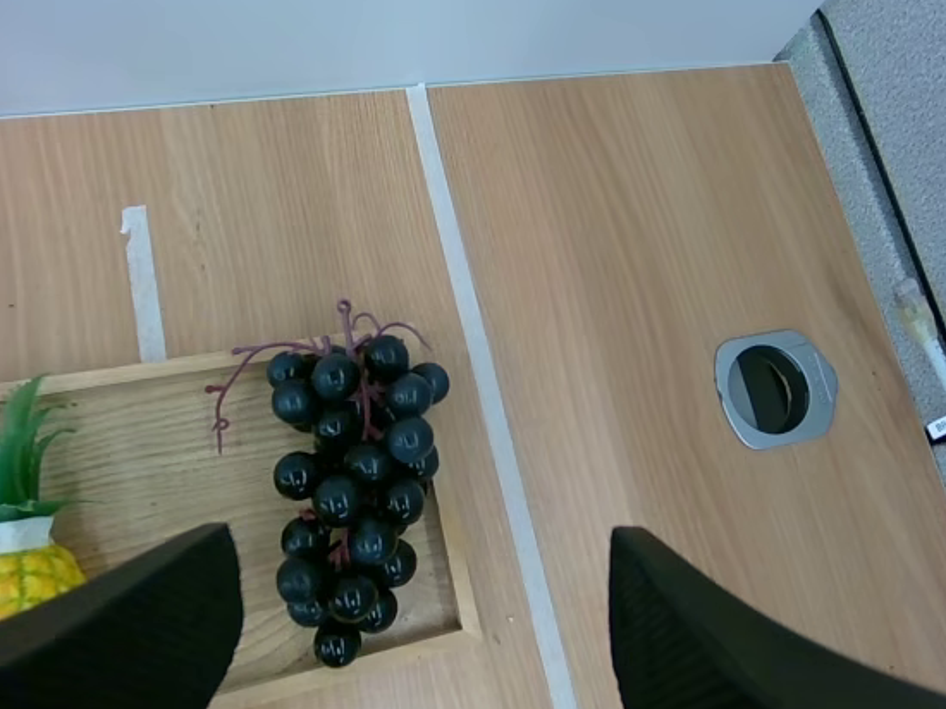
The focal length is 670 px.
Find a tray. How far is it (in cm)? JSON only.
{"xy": [145, 467], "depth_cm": 31.3}
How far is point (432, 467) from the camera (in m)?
0.306
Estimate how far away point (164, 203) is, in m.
0.353
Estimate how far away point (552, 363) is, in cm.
37.7
